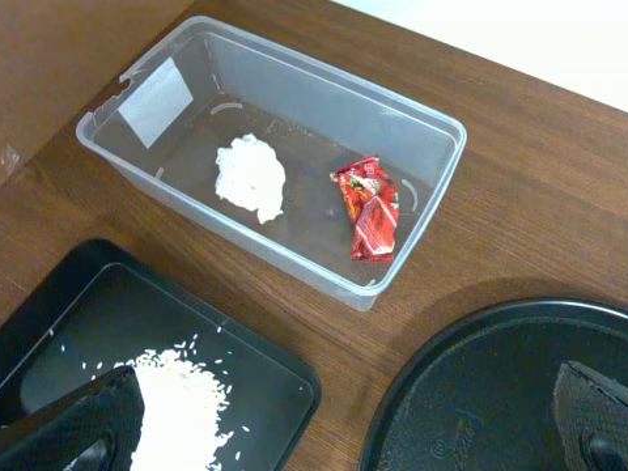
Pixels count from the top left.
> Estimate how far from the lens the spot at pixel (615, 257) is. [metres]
0.406 m.
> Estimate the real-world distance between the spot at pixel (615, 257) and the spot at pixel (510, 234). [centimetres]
10.7 cm.
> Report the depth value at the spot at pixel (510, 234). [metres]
0.426 m.
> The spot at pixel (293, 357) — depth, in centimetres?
37.3 cm.
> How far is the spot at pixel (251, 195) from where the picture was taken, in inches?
17.5 in.
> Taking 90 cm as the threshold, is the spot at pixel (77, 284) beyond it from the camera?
No.
